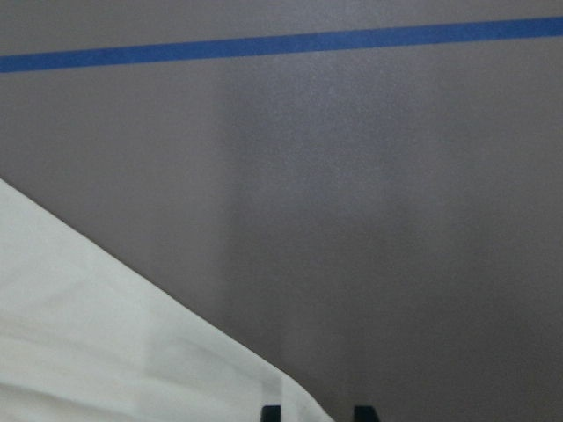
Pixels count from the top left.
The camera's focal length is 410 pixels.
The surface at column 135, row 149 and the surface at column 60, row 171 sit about 3.9 cm from each other.
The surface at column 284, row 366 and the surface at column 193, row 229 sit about 7.2 cm from each other.
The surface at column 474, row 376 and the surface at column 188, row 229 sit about 13.5 cm from each other.
